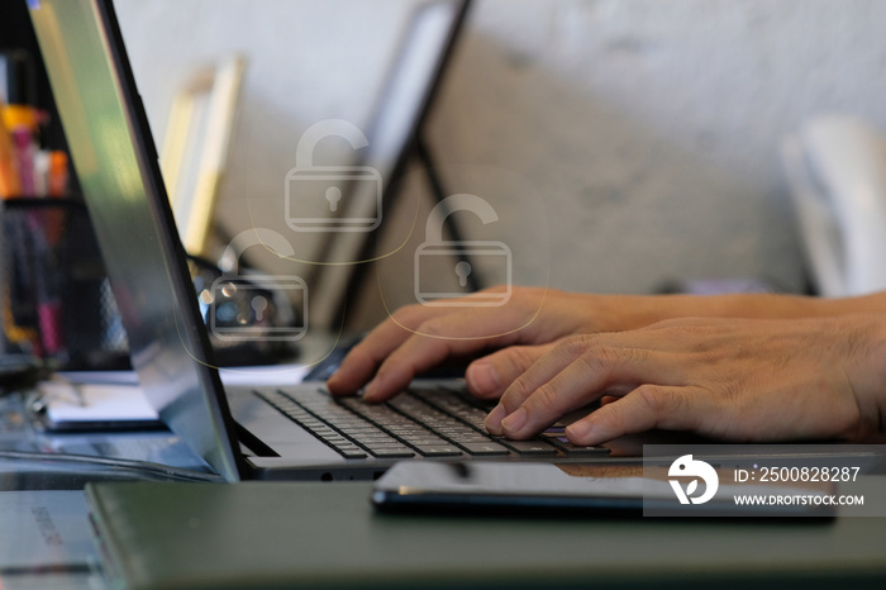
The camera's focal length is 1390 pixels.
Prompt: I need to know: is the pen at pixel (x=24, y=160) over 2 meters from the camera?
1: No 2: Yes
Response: 1

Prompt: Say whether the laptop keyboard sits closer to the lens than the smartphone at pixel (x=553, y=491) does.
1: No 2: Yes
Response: 1

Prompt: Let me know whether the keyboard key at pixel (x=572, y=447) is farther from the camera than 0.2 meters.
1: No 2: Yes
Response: 2

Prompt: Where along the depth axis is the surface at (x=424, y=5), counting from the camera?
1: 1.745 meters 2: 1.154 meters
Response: 2

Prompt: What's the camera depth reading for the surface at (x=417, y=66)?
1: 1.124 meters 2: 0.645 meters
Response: 1

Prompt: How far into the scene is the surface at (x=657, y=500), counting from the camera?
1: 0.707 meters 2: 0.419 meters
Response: 2

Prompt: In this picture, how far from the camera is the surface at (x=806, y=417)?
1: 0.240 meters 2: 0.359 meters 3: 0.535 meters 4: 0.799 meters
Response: 3

